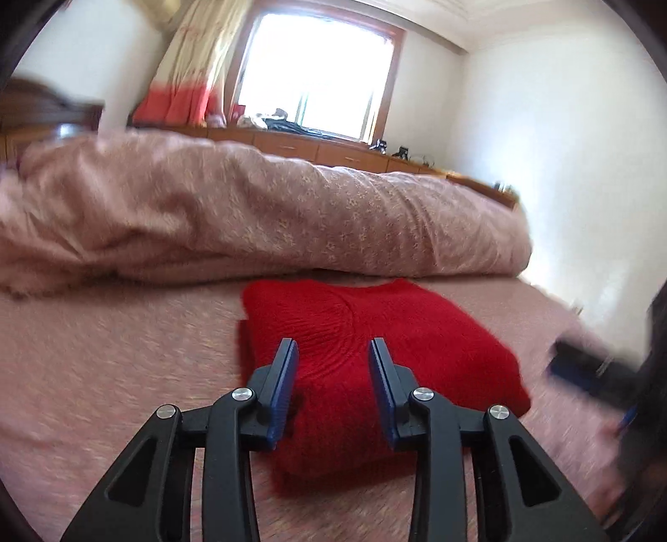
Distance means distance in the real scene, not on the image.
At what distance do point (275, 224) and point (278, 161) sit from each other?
0.090m

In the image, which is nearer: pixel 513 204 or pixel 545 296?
pixel 545 296

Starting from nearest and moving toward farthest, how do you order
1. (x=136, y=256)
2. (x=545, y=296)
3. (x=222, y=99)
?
(x=136, y=256), (x=545, y=296), (x=222, y=99)

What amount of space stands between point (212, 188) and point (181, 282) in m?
0.126

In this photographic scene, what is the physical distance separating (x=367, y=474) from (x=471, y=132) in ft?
8.356

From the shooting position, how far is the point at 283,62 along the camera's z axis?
1.807 m

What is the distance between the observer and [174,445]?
0.049 metres

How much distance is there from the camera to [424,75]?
76.21 inches

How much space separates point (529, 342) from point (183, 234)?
20.57 inches

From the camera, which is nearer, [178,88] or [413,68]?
[178,88]

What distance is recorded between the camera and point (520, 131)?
1347 mm

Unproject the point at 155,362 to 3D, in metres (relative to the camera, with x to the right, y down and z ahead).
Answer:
(-0.161, 0.081, 0.182)

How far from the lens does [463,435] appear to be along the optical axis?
61mm

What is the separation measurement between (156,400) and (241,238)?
208 millimetres

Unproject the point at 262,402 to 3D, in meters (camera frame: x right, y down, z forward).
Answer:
(-0.023, 0.042, 0.073)

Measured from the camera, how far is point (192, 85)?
4.640 feet

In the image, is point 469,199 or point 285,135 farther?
point 285,135

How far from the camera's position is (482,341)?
0.577 ft

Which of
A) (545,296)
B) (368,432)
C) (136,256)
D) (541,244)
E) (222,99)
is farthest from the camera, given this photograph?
(222,99)

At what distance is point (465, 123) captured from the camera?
193.2cm

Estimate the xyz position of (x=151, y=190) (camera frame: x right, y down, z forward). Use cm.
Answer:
(-22.9, -10.4, 25.6)

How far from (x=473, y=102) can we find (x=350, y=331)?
2.641m

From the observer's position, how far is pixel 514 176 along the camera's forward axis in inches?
57.53
